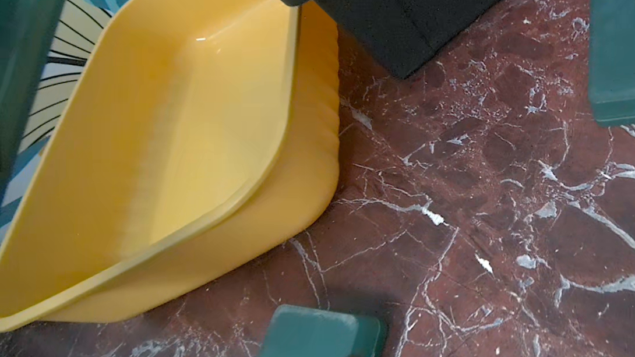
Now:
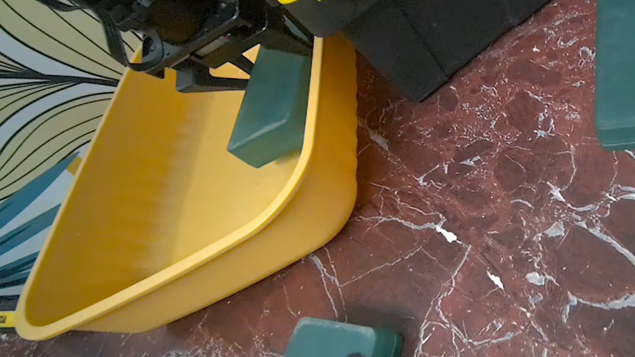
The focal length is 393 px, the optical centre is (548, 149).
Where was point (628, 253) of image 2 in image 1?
[624, 234]
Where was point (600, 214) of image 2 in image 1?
[594, 193]
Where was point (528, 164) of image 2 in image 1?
[518, 142]
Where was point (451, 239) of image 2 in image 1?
[437, 221]
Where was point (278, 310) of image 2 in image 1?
[258, 297]
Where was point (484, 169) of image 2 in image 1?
[472, 148]
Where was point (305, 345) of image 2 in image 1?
[284, 333]
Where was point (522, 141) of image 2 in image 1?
[512, 117]
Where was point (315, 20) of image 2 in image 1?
out of view
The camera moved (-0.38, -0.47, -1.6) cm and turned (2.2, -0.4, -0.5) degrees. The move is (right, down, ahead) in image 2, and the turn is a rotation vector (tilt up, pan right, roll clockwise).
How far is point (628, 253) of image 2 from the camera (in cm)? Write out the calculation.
Same point in image 1: (624, 234)
Lens distortion: small, but non-square pixels can throw off triangulation
Depth by eye: about 24.1 cm
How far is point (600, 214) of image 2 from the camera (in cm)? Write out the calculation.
Same point in image 1: (594, 193)
Lens distortion: small
With the camera's turn undone = (594, 193) rotated by (-2.2, 0.4, 0.5) degrees = (597, 209)
Shift in y = 209 - 214 = -5 px, too small to triangulate
Depth by eye: about 25.9 cm
